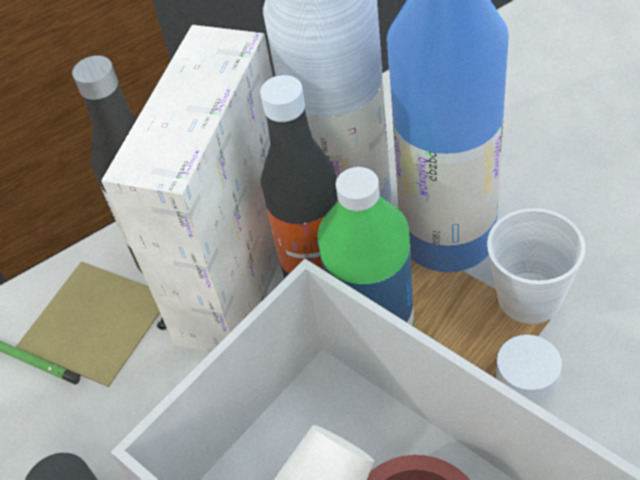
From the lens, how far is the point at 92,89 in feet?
2.269

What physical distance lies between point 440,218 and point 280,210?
13.9cm

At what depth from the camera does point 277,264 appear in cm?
84.9

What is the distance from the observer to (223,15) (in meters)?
2.606

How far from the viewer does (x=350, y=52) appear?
0.698m

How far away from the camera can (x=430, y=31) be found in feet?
2.081

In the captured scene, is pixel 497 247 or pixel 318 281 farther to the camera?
pixel 497 247

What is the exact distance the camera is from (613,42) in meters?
0.987

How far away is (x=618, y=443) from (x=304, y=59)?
38.1cm

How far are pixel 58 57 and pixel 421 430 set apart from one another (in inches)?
52.08

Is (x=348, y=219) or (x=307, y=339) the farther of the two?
(x=307, y=339)

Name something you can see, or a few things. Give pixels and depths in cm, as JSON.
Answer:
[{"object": "bottle", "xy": [368, 244], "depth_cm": 66.9}, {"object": "box", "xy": [201, 187], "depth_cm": 65.2}]

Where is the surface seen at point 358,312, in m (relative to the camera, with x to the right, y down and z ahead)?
(0.029, 0.054, 0.684)

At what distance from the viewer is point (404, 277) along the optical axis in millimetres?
711

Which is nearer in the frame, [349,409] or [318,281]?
[318,281]

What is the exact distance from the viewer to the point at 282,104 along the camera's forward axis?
0.648 m

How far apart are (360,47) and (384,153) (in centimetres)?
13.7

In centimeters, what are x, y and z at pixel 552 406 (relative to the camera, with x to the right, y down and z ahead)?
(18.6, 13.3, 73.5)
